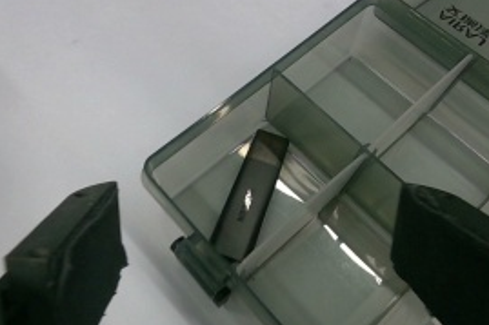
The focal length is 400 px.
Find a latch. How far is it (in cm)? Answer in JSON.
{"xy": [202, 269], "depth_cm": 13.1}
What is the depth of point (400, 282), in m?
0.161
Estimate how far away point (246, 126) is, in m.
0.176
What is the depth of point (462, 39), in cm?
18.7
